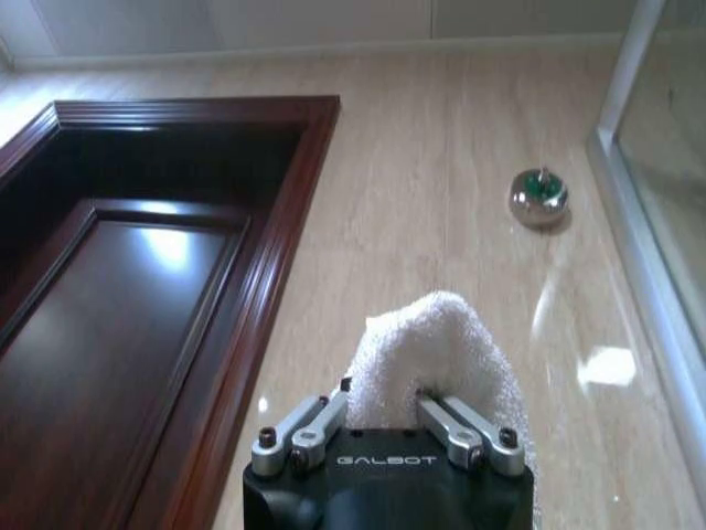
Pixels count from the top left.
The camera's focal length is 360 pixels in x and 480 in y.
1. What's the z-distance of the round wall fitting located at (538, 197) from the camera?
58.4 cm
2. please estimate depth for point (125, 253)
84.0 cm
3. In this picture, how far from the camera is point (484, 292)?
52.4 cm
